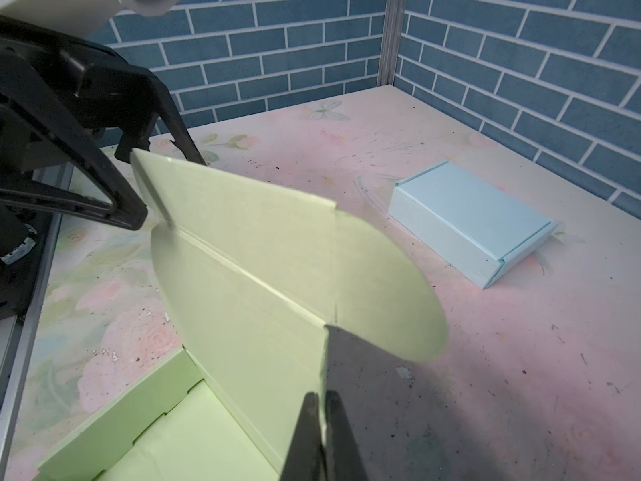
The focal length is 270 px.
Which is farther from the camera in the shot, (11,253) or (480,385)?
(11,253)

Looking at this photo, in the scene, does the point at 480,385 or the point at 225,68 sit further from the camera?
the point at 225,68

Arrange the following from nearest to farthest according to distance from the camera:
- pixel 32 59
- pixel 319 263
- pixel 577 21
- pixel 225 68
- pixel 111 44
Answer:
1. pixel 319 263
2. pixel 32 59
3. pixel 577 21
4. pixel 111 44
5. pixel 225 68

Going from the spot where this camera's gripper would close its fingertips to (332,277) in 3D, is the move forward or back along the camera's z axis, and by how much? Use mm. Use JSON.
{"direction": "back", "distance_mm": 17}

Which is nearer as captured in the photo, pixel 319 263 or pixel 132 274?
pixel 319 263

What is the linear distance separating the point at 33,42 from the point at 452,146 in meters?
0.540

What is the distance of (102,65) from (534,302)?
16.03 inches

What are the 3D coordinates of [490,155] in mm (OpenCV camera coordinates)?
(300, -140, 487)

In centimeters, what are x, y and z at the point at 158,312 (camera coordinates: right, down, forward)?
(-17.0, 7.2, 28.1)

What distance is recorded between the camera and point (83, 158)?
12.6cm

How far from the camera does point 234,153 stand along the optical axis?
500mm

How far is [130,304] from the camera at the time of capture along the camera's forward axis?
0.287 meters

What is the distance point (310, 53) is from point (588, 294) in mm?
673

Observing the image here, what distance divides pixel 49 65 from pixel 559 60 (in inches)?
24.24

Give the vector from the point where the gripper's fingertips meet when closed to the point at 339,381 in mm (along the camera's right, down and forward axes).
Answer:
(18, 62, 141)

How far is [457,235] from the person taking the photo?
0.299m

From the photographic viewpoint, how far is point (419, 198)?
1.104 ft

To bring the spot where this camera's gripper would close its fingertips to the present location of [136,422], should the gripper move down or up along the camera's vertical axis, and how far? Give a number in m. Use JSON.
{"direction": "down", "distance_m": 0.074}

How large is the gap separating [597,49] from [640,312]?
345 millimetres

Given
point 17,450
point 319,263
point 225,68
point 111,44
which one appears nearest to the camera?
point 319,263

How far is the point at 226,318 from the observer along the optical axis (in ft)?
0.448

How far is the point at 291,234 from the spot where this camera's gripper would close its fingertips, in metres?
0.057

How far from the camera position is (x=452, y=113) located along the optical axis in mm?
635

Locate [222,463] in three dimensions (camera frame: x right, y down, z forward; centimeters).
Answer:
(-7.2, 15.3, 19.2)

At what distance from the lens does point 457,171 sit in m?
0.374

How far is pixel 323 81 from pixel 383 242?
29.82 inches

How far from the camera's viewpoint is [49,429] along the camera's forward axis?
211 mm
